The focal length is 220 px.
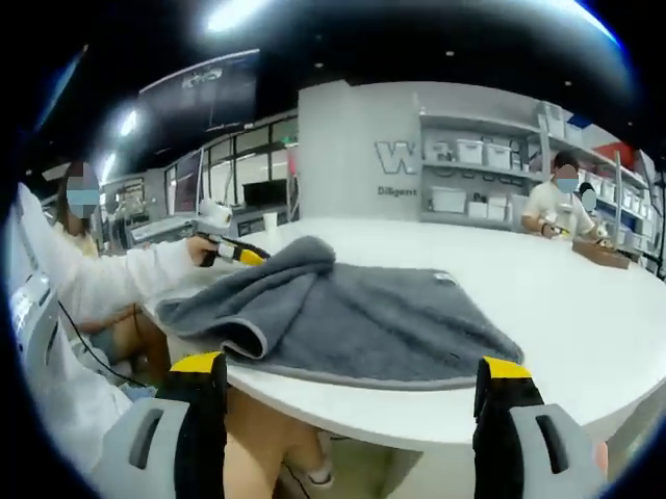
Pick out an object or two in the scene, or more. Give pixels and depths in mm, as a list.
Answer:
- small tag [443,278]: 424 mm
- towel [355,317]: 302 mm

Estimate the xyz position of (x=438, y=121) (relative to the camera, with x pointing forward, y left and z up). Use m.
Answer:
(1.975, -1.081, 1.569)

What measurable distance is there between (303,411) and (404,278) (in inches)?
13.00

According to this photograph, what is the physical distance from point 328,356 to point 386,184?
2826 mm

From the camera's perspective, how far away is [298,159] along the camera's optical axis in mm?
2920

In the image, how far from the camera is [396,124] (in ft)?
8.128

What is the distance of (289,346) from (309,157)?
121.38 inches

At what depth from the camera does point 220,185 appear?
4.304 metres

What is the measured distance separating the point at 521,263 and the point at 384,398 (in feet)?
2.019

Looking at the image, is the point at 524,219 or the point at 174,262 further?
the point at 524,219

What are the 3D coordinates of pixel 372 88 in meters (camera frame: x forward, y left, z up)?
(2.405, -0.404, 2.399)

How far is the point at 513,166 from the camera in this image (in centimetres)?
205.0

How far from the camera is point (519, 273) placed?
0.437 metres

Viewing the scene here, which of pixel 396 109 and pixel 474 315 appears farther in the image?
pixel 396 109

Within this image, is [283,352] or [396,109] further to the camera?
[396,109]

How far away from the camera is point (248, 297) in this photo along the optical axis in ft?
1.070

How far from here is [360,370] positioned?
0.206m

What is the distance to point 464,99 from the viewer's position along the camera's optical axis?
80.35 inches
